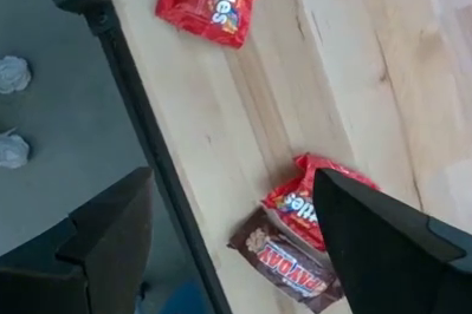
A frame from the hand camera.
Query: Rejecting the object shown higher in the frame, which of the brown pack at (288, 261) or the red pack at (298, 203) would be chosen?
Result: The brown pack.
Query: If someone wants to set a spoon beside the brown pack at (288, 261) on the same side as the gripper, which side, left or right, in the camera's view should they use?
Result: Left.
